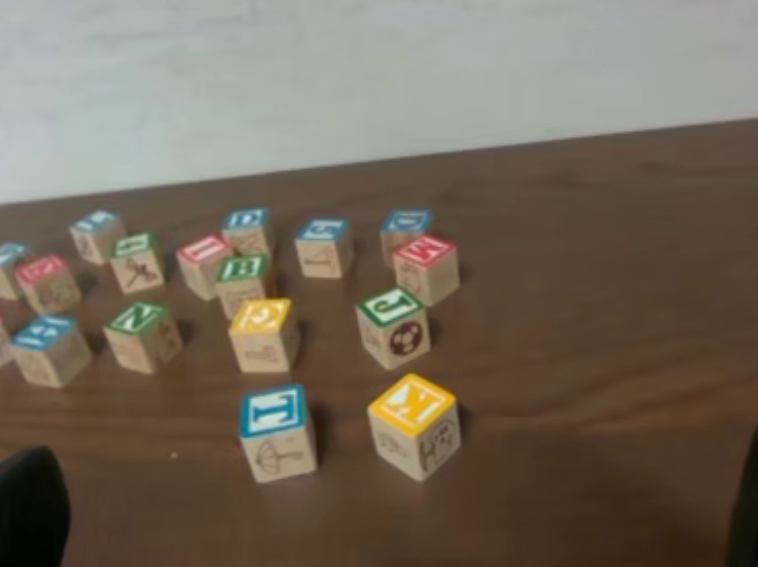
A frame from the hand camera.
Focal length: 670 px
[INFO] forward reach from the gripper tips to the yellow block seen at 418,401: 17.7cm
